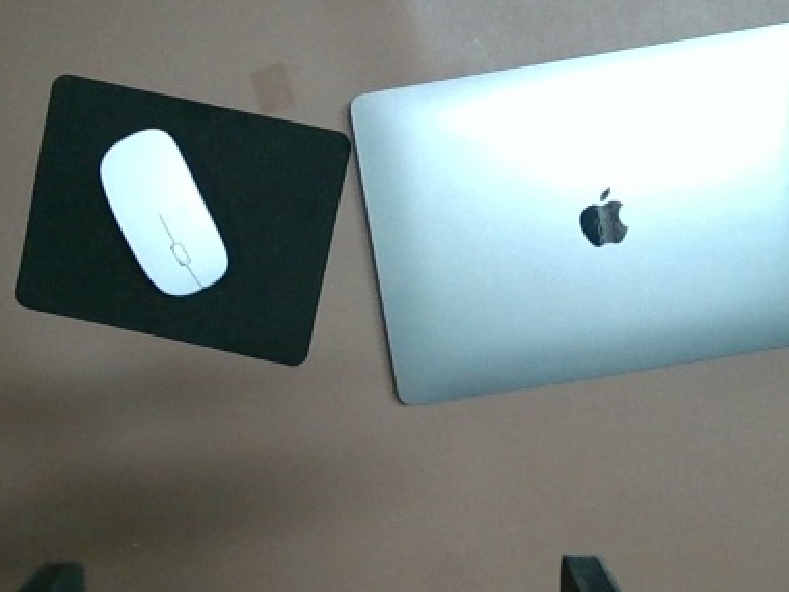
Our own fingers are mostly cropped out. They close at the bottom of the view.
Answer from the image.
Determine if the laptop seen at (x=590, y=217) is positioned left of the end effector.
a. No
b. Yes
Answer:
a
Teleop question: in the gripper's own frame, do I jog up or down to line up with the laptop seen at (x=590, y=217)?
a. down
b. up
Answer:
b
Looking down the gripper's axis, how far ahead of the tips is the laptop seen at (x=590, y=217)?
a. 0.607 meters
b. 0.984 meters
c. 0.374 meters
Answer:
c
